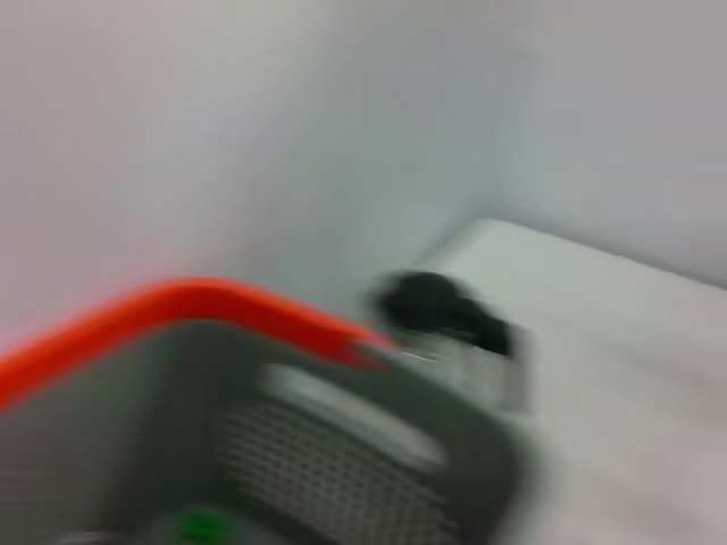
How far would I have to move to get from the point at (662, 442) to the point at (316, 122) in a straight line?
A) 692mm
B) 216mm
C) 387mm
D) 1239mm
C) 387mm

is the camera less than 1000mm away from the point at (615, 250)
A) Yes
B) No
A) Yes

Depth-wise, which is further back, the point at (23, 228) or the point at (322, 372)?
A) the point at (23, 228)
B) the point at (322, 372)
B) the point at (322, 372)

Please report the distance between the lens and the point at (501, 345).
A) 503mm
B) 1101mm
A) 503mm

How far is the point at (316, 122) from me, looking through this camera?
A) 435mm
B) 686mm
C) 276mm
A) 435mm

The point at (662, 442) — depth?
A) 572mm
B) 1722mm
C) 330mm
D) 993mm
A) 572mm

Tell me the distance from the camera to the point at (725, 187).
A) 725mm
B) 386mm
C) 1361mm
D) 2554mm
A) 725mm

